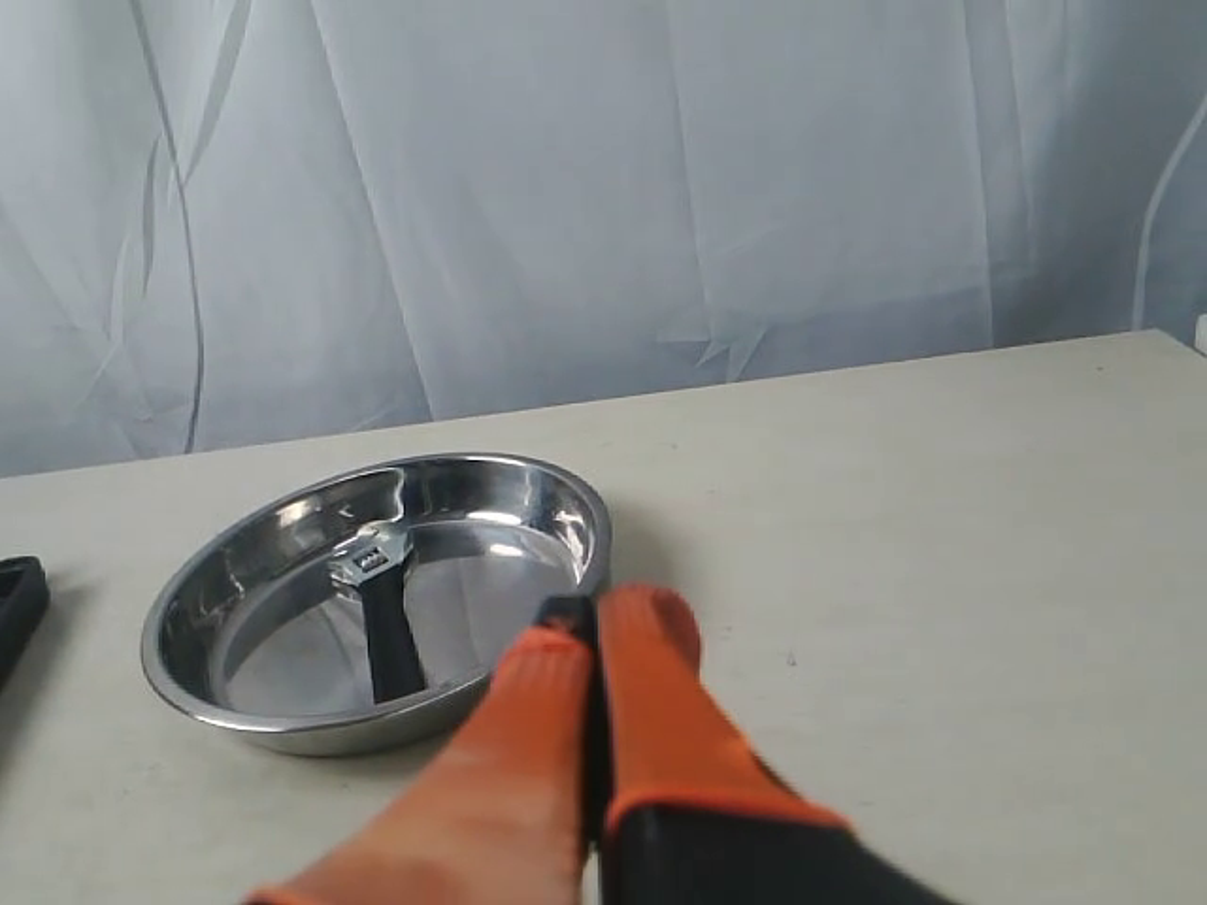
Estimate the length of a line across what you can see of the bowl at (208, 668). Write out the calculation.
Actual size ≈ 21.5 cm
Edge pixels: (145, 678), (609, 538)
Apparent size = √((609 − 145)² + (678 − 538)²) = 485 px
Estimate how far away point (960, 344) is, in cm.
75.0
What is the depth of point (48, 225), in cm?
76.5
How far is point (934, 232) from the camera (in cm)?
71.1
